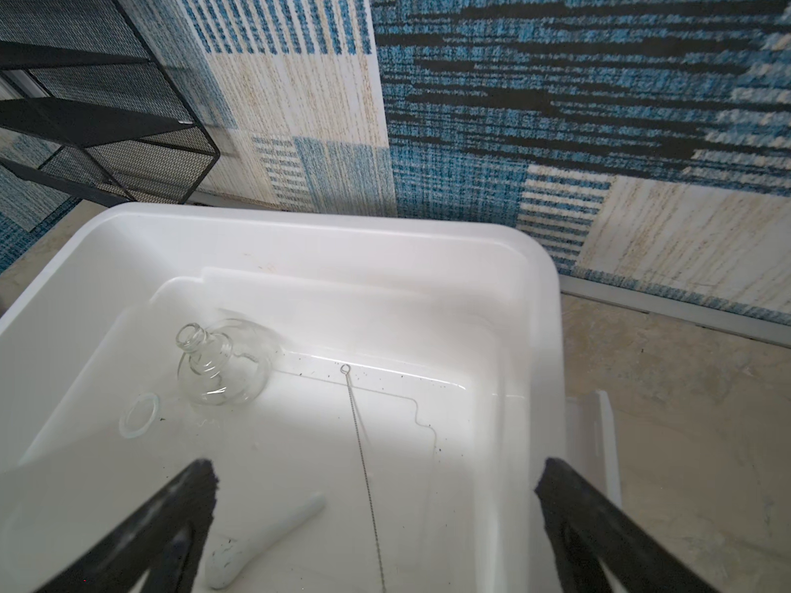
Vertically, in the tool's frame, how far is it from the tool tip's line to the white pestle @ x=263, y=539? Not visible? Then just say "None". 20.1cm down
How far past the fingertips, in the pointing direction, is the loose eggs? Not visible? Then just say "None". None
